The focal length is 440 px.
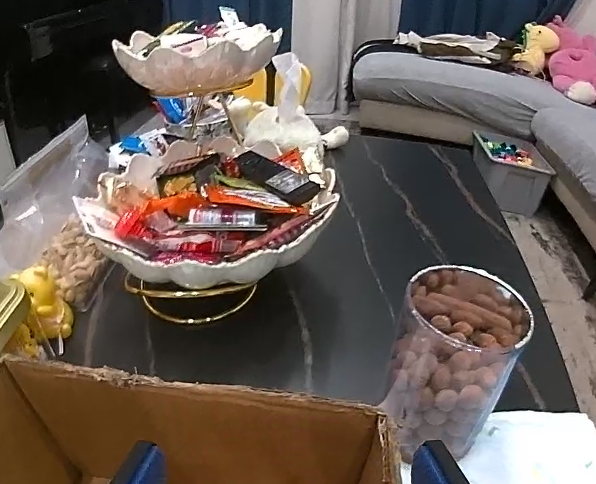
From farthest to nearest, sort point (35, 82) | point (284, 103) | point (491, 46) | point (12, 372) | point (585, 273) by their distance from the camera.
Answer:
point (491, 46) > point (35, 82) > point (585, 273) > point (284, 103) > point (12, 372)

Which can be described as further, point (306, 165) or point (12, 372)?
point (306, 165)

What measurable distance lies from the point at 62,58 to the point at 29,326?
1555 mm

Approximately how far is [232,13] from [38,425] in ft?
1.835

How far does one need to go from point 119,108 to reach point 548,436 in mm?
2040

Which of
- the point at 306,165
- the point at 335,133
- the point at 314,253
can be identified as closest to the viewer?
the point at 306,165

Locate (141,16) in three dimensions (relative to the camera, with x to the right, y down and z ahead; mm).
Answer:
(-807, -1252, 2039)

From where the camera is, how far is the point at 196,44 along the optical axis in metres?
0.406

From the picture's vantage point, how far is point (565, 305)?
111.8cm

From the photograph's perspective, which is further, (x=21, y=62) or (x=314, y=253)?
(x=21, y=62)

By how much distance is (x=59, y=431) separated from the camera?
252 mm

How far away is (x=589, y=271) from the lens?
1.259 m

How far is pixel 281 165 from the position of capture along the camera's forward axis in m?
0.508

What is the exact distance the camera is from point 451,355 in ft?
0.869

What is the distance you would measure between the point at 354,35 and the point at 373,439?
2.454 m

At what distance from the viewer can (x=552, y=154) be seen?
4.566 ft

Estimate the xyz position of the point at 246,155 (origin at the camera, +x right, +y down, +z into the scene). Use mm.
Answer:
(-65, -113, 556)

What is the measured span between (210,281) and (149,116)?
2.224m

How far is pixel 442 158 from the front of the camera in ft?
2.896

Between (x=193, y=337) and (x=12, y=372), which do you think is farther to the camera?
(x=193, y=337)

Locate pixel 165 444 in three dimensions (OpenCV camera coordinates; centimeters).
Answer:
(-8.3, 12.2, 24.0)

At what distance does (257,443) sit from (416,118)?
1691mm

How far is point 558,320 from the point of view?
1.066 m
